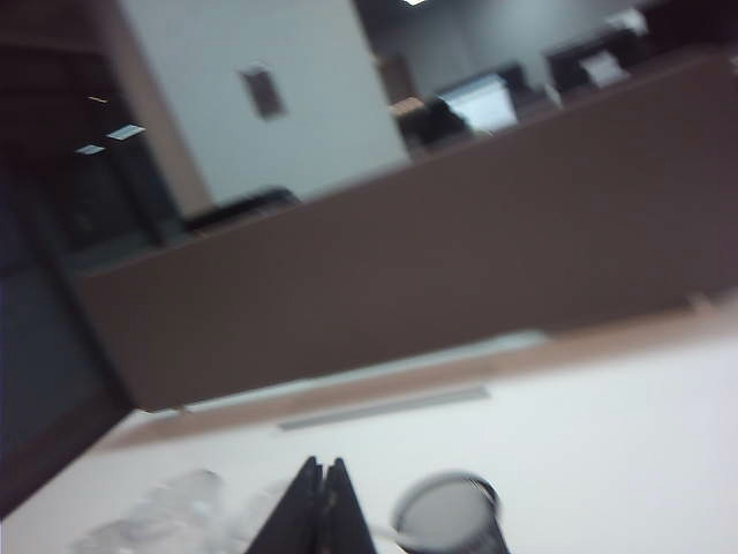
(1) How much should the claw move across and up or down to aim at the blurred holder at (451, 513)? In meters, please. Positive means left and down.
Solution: (-0.070, 0.333)
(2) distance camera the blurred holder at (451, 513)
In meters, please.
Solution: 0.458
